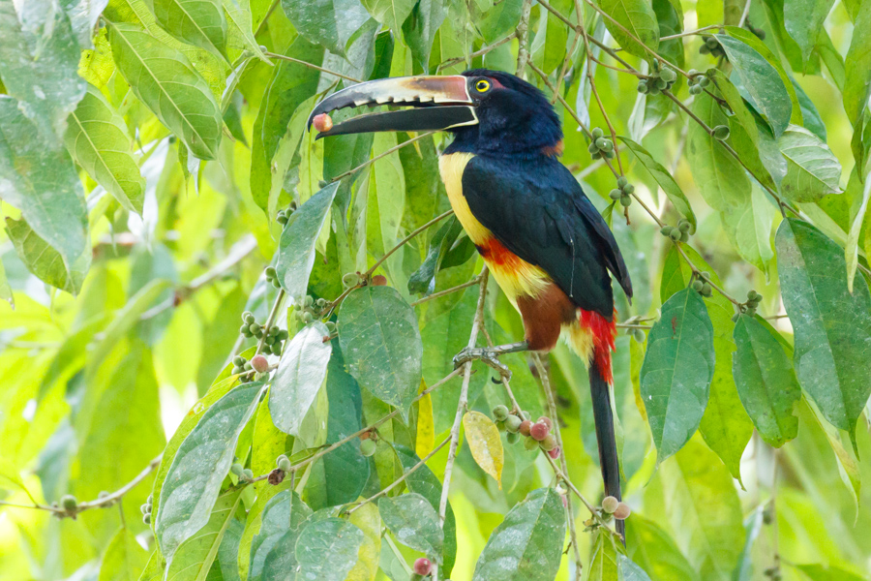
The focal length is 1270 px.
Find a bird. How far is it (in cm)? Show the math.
Pixel: (513, 216)
Edge pixels: (428, 76), (621, 534)
Size in pixels = √((621 − 428)² + (534 − 76)²) = 497 px
True size ≈ 35.2 cm
Depth = focal length × true size / size in pixels = 1270 × 35.2 / 497 = 89.9 cm
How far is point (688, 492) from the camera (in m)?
1.004
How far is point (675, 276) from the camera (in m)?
0.815
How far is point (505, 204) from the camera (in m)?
0.880
